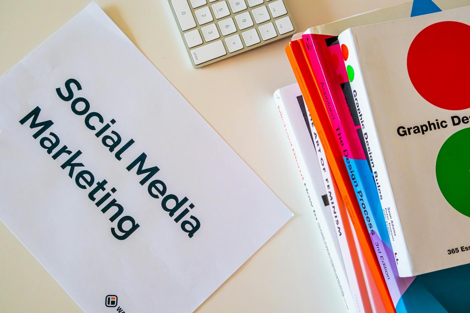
Query: Bigger object, the white book spine at (376, 156) or the book spine at (354, 157)? answer pls
Result: book spine
Query: Let me know whether the keyboard key at (208, 52) exceeds 32 mm in width.
Result: No
Query: will need to grip the book spine at (354, 157), how wide is it
Use millimeters.
Result: 17
Query: Of the keyboard key at (208, 52) and the white book spine at (376, 156), which has the smaller depth?
Result: white book spine
